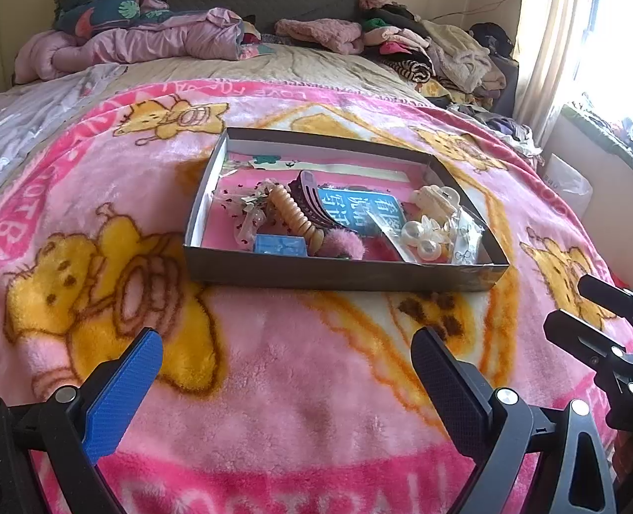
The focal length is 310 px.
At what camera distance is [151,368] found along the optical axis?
0.312ft

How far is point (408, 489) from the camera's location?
0.16 metres

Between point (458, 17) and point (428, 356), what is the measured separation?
8.556 ft

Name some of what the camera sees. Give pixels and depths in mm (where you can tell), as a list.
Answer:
- curtained window (584, 31)
- pink cartoon blanket (275, 388): 190 mm
- blue card (360, 214): 331 mm
- small blue box (280, 245): 246 mm
- pink pompom (342, 245): 246 mm
- beige beaded bracelet (295, 217)

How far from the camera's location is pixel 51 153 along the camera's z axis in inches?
12.94

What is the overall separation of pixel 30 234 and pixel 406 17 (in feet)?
7.03

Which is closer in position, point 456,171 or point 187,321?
point 187,321

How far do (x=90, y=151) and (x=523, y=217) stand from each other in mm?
700

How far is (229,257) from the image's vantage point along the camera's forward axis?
0.22 meters

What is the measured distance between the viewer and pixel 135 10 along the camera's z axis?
2.682 ft

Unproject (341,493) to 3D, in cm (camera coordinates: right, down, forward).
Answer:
(2.0, 14.9, 15.0)

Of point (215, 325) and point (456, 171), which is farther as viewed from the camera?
point (456, 171)

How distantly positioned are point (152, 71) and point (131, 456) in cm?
111.2

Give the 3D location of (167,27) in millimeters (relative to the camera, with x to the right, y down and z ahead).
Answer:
(-584, -951, 884)

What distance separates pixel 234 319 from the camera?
0.719ft

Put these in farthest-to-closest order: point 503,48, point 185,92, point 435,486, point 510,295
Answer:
point 503,48, point 185,92, point 510,295, point 435,486

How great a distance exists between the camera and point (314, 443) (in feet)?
0.56

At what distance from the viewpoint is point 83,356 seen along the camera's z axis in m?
0.16
